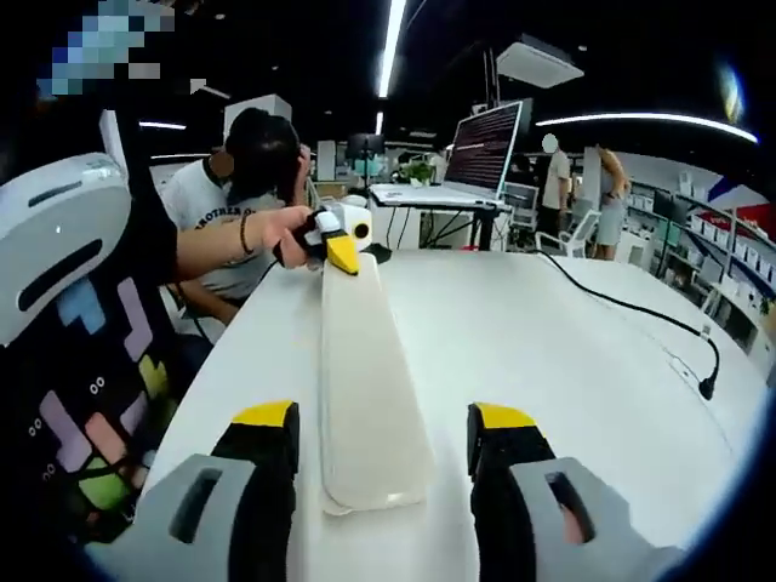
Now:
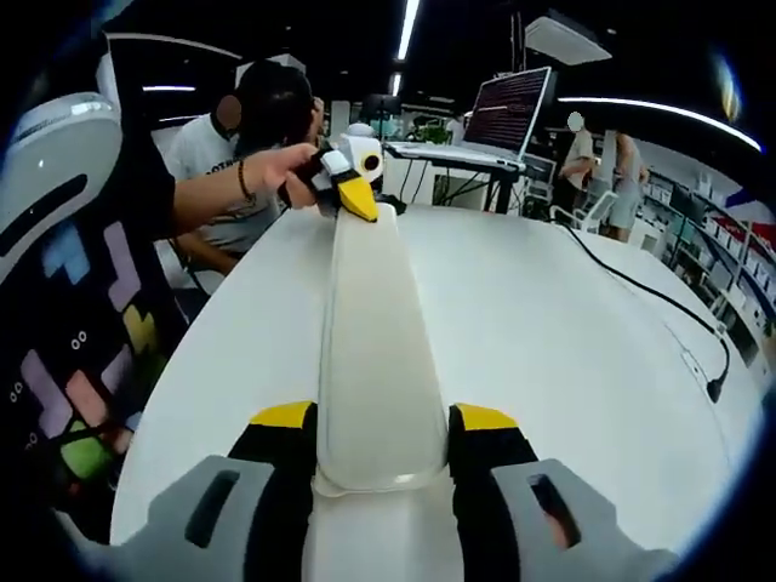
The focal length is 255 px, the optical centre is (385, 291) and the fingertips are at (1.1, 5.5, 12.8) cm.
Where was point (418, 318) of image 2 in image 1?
[402, 361]
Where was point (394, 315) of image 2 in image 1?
[381, 362]
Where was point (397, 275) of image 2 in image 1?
[383, 327]
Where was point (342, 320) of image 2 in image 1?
[335, 369]
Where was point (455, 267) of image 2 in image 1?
[439, 310]
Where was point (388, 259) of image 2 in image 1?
[374, 312]
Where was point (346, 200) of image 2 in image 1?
[332, 254]
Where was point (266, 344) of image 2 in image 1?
[269, 389]
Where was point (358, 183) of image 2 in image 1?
[345, 241]
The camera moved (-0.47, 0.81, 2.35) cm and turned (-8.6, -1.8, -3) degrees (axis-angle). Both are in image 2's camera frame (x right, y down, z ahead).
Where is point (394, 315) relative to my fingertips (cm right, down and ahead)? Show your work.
Match in image 1: (381, 362)
Lens distortion: small
With the camera's turn undone = (381, 362) rotated by (8.6, 1.8, 3) degrees = (386, 322)
Parallax in x = 386 − 394 = -8 px, too small to triangulate
Depth by eye ≈ 14.6 cm
Right of the camera = (x − centre x) × depth ÷ focal length = (394 − 385) × 14.6 ÷ 255 = 0.5 cm
Down from the camera = (y − centre y) × depth ÷ focal length = (315 − 291) × 14.6 ÷ 255 = 1.4 cm
Offset = (right, down, depth) − fingertips = (0.5, 1.4, 14.6) − (1.1, 5.5, 12.8) = (-0.6, -4.1, 1.8) cm
Would closing now pinch that exact spot? no
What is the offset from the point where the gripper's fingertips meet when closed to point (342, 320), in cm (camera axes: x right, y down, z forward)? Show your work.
Match in image 1: (335, 369)
Lens distortion: small
With the camera's turn undone = (335, 369) rotated by (8.6, 1.8, 3) degrees = (342, 326)
Parallax in y = 326 − 320 = 6 px, too small to triangulate
Depth by eye ≈ 14.0 cm
Right of the camera = (x − centre x) × depth ÷ focal length = (342 − 385) × 14.0 ÷ 255 = -2.4 cm
Down from the camera = (y − centre y) × depth ÷ focal length = (320 − 291) × 14.0 ÷ 255 = 1.6 cm
Offset = (right, down, depth) − fingertips = (-2.4, 1.6, 14.0) − (1.1, 5.5, 12.8) = (-3.5, -3.9, 1.2) cm
Would closing now pinch that exact spot? no
